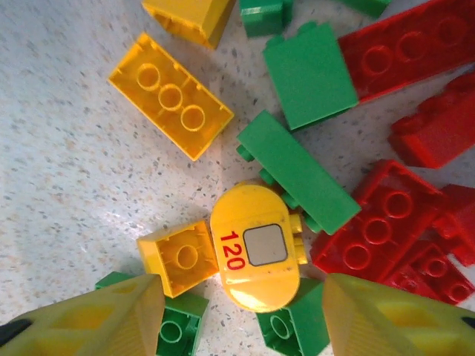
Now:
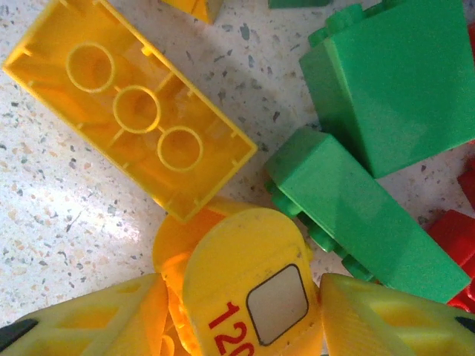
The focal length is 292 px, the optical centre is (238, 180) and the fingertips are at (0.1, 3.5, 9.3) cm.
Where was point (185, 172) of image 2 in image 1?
[195, 131]
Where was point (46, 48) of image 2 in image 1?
[128, 69]
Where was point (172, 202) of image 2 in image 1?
[187, 147]
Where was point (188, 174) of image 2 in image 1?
[197, 133]
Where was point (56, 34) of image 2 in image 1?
[133, 63]
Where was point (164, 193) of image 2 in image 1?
[182, 142]
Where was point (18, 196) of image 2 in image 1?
[104, 155]
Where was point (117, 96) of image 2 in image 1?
[161, 90]
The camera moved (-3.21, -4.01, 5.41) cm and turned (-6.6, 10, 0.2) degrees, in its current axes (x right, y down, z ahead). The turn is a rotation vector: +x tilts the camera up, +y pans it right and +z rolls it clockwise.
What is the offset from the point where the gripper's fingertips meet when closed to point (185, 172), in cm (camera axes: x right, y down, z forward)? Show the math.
Same point in image 1: (195, 131)
Lens distortion: small
Without the rotation = (195, 131) rotated by (6.6, -10, -0.2) degrees = (139, 93)
Shift in y = 93 − 172 = -79 px
Pixels from centre = 93 − 180 = -87 px
Depth = (focal length × move down − pixels from centre × move ahead) ÷ shift = (292 × (-4.01) − (-87) × 5.41) ÷ (-79) = (-1170.92 − (-470.67)) ÷ (-79) = -700.25 ÷ (-79) = 8.9 cm
Right of the camera = (x − centre x) × depth ÷ focal length = (185 − 238) × 8.9 ÷ 292 = -1.6 cm
Down from the camera = (y − centre y) × depth ÷ focal length = (172 − 180) × 8.9 ÷ 292 = -0.2 cm
Offset = (right, down, depth) − fingertips = (-1.6, -0.2, 8.9) − (0.1, 3.5, 9.3) = (-1.7, -3.7, -0.4) cm
Would closing now pinch that exact spot? no
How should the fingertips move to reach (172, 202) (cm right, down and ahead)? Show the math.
Same point in image 1: (187, 147)
Lens distortion: small
Without the rotation = (187, 147) rotated by (6.6, -10, -0.2) degrees = (130, 110)
Shift in y = 110 − 202 = -92 px
Pixels from centre = 110 − 180 = -70 px
Depth = (focal length × move down − pixels from centre × move ahead) ÷ shift = (292 × (-4.01) − (-70) × 5.41) ÷ (-92) = (-1170.92 − (-378.7)) ÷ (-92) = -792.22 ÷ (-92) = 8.6 cm
Right of the camera = (x − centre x) × depth ÷ focal length = (172 − 238) × 8.6 ÷ 292 = -1.9 cm
Down from the camera = (y − centre y) × depth ÷ focal length = (202 − 180) × 8.6 ÷ 292 = 0.6 cm
Offset = (right, down, depth) − fingertips = (-1.9, 0.6, 8.6) − (0.1, 3.5, 9.3) = (-2.0, -2.9, -0.7) cm
Would closing now pinch that exact spot? no
